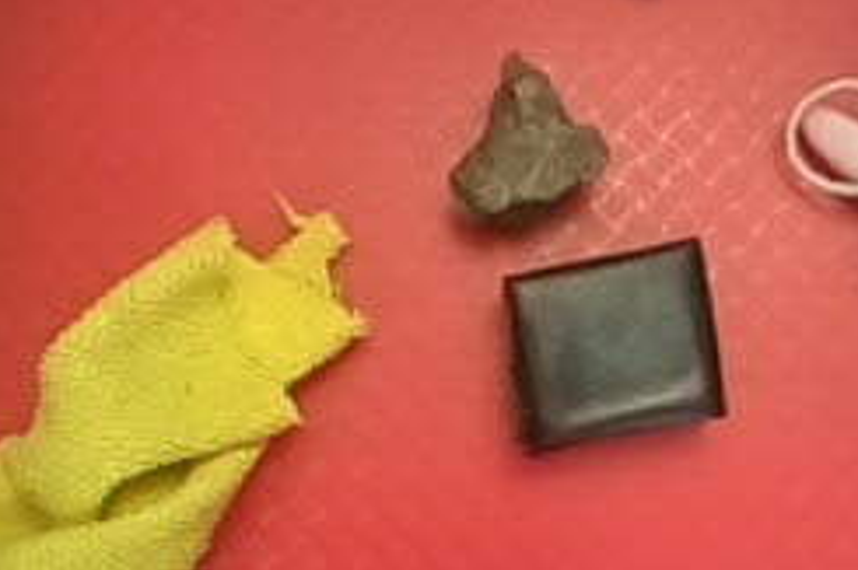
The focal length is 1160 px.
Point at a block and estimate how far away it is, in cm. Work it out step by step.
Location: (614, 344)
Endpoints: (513, 364), (717, 326)
Size in pixels = √((717 - 513)² + (364 - 326)²) = 208 px
Physical size ≈ 4.8 cm
Distance = focal length × physical size / size in pixels = 1160 × 4.8 / 208 = 26.8 cm
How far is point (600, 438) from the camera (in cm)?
27.1
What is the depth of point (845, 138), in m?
0.29
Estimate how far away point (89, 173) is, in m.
0.29
